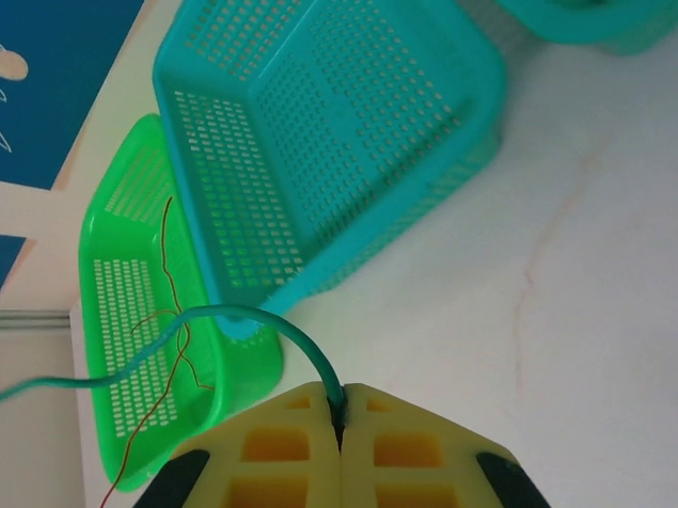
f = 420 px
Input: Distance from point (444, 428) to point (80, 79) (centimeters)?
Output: Roughly 57.4 cm
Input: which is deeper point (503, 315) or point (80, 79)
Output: Point (80, 79)
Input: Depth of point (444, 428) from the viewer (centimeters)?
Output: Roughly 7.1 cm
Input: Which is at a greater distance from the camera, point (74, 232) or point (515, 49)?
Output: Point (74, 232)
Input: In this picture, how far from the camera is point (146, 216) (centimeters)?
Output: Roughly 59.8 cm
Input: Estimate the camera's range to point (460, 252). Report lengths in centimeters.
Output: Roughly 31.0 cm
